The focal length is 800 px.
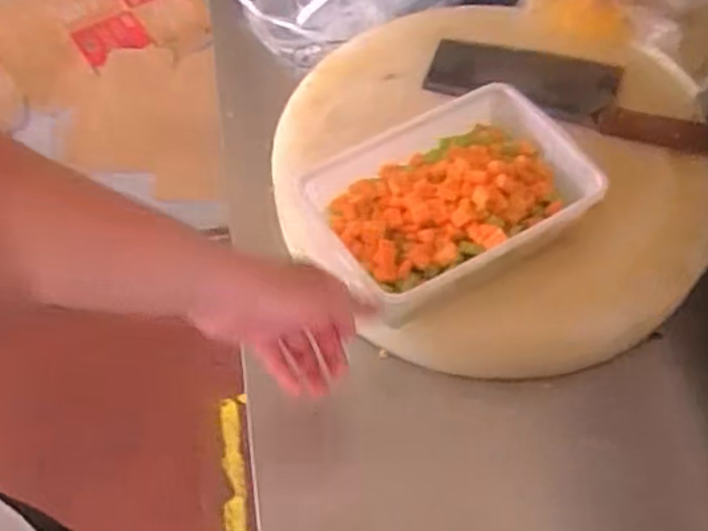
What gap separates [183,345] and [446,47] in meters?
0.969

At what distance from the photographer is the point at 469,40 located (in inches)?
37.52

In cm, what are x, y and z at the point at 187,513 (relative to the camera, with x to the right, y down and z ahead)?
(-32.1, 47.8, 153.0)

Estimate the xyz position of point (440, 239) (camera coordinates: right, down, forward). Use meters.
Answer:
(0.079, -0.024, 0.731)

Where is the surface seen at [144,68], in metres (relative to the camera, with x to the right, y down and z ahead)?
(-0.569, -0.535, 2.177)

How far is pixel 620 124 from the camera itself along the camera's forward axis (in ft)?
2.844

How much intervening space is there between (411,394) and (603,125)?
1.193ft

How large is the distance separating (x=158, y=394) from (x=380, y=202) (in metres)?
1.022

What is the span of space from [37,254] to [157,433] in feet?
3.830

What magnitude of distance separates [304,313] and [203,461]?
1091mm

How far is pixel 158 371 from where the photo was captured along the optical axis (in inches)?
64.78

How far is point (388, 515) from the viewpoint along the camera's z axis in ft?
2.476

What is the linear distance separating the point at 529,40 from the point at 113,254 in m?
0.612

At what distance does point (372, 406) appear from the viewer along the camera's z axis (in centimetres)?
78.4

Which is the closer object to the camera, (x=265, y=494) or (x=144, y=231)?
(x=144, y=231)

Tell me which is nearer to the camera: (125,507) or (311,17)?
(311,17)

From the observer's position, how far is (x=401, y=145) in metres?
0.784

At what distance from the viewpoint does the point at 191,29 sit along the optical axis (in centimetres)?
215.9

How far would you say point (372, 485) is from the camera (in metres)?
0.766

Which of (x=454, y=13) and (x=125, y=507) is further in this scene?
(x=125, y=507)

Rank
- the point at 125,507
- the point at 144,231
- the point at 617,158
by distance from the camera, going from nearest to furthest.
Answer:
the point at 144,231, the point at 617,158, the point at 125,507

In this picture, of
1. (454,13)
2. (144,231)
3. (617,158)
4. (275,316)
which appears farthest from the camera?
(454,13)

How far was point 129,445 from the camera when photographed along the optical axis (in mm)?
1587
